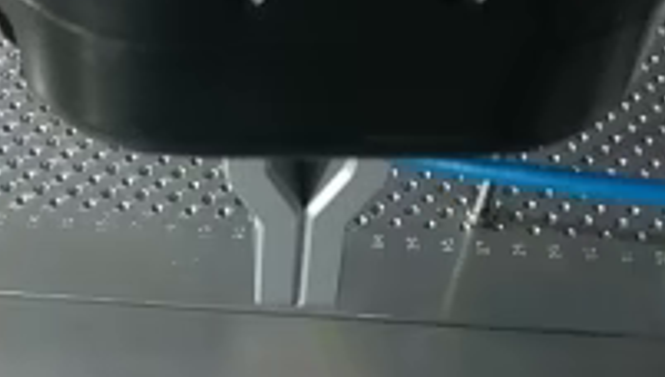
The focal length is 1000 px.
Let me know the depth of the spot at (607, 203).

24.4 in

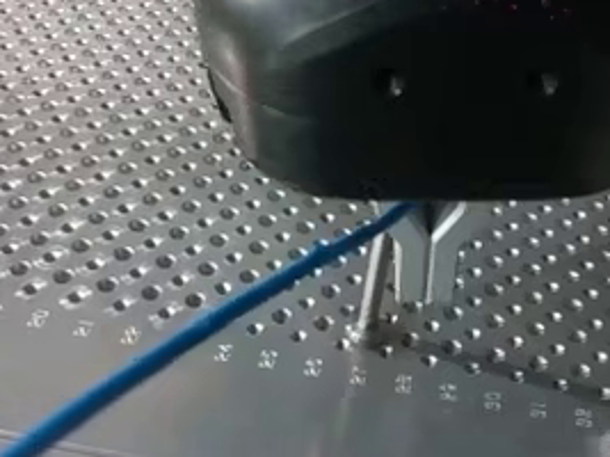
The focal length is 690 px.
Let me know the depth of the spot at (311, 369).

11.8 in

